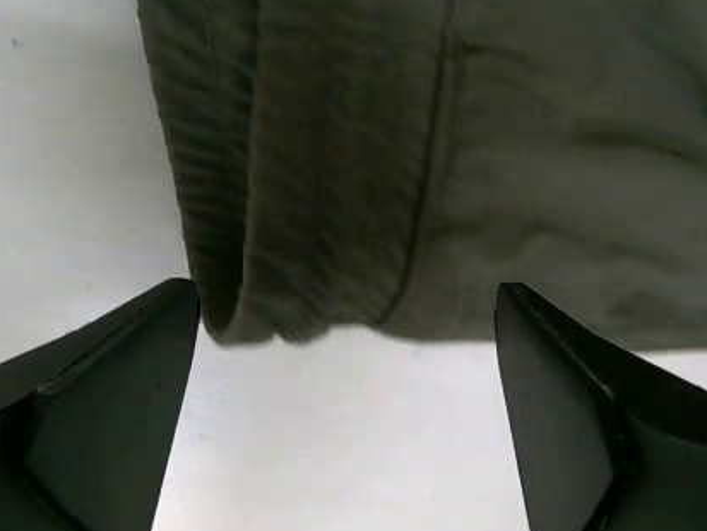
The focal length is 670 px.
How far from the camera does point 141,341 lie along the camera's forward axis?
0.118 meters

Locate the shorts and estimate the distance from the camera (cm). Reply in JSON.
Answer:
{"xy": [331, 146], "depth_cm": 18.9}

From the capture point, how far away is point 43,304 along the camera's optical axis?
0.751ft

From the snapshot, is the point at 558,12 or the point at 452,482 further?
the point at 452,482

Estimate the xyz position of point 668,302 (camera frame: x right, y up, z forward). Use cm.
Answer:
(11.7, -1.4, 24.8)

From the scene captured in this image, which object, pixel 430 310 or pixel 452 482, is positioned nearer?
pixel 430 310

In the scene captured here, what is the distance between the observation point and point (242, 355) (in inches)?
10.08

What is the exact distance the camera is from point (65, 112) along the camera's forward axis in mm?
182

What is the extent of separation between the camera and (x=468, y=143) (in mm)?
195

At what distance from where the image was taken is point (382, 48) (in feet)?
0.571

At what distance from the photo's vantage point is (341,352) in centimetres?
26.0

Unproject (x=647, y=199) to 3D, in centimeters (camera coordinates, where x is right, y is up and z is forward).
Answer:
(9.5, 2.1, 21.3)

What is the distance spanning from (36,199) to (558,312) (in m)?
0.156

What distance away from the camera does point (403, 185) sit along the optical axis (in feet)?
0.661

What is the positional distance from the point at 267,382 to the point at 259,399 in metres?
0.011

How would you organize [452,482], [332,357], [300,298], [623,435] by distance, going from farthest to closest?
1. [452,482]
2. [332,357]
3. [300,298]
4. [623,435]

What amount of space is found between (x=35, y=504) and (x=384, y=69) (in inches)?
5.24

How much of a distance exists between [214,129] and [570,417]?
0.127m
